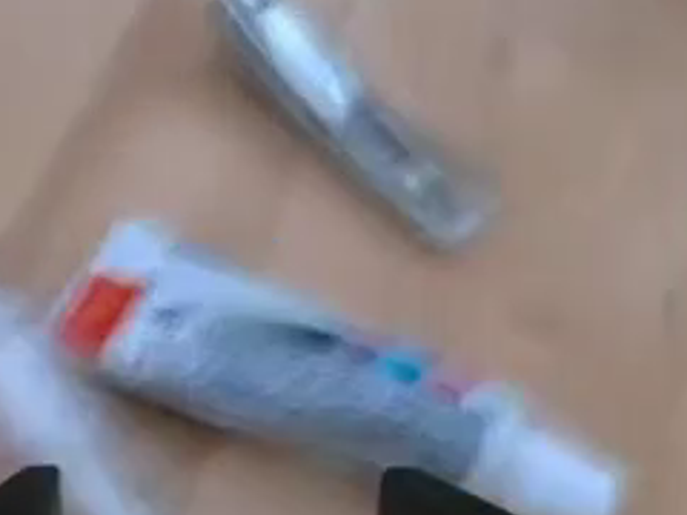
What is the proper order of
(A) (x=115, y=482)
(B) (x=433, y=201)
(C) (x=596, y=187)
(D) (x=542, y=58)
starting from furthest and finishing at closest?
(D) (x=542, y=58)
(C) (x=596, y=187)
(B) (x=433, y=201)
(A) (x=115, y=482)

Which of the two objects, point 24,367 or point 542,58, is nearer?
point 24,367

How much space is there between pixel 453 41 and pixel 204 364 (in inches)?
5.64

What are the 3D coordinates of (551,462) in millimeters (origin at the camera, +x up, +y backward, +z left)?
(-35, -164, -34)

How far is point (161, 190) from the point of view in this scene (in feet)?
0.639

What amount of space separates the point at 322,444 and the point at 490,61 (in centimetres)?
14.4

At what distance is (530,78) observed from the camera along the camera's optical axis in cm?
27.1

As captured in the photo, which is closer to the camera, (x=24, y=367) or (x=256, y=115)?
(x=24, y=367)

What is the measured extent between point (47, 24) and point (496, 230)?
0.114 meters

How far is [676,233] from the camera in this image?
0.254 meters

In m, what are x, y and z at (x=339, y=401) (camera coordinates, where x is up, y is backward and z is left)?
(-0.024, -0.157, 0.001)

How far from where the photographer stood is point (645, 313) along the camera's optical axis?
0.231m

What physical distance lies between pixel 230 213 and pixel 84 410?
69mm

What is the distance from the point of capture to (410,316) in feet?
0.660

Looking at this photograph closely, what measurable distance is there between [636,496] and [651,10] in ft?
0.579

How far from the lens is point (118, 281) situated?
164 mm

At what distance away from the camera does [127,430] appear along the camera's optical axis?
158 millimetres

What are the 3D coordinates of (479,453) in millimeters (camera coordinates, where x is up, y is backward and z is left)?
(-33, -159, -22)

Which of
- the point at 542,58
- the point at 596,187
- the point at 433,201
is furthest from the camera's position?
the point at 542,58

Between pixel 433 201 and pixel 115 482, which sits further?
pixel 433 201

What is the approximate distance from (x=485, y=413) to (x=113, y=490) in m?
0.065

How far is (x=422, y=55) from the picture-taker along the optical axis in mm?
259

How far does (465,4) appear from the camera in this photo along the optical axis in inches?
11.07
